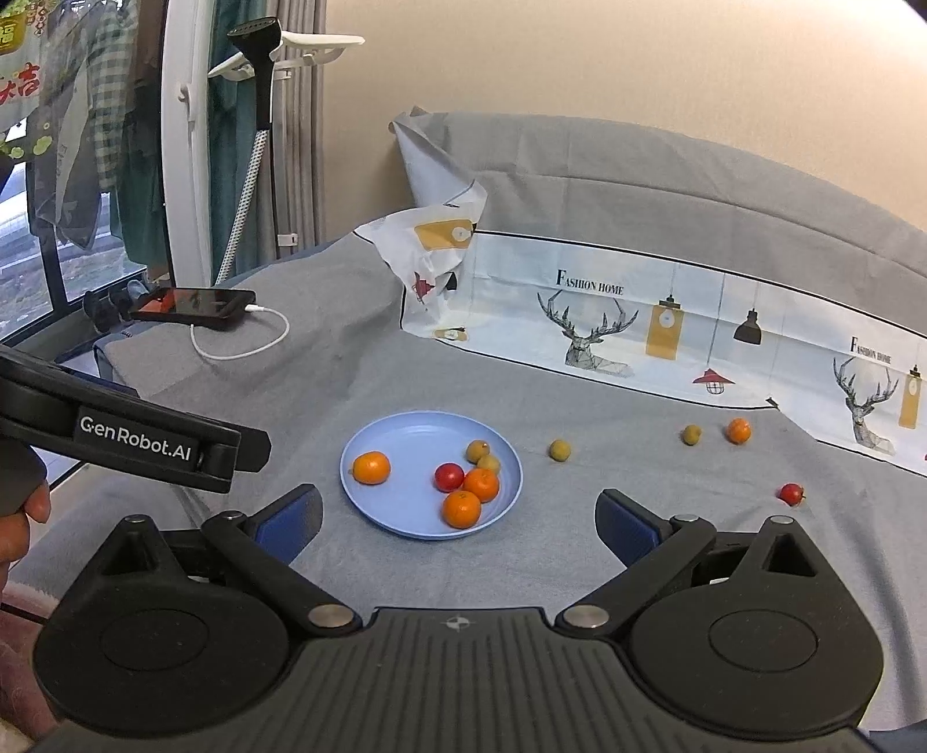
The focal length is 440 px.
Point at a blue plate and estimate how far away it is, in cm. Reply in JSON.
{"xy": [420, 440], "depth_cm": 51.1}
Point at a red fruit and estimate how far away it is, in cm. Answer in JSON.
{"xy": [449, 476], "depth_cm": 44.3}
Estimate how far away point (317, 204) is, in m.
1.089
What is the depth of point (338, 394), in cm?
56.0
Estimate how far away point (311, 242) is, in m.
1.113
